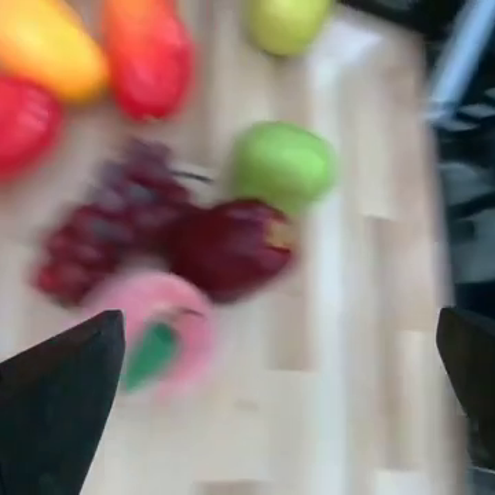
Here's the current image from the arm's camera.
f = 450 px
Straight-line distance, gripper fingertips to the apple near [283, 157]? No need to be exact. ~22 centimetres
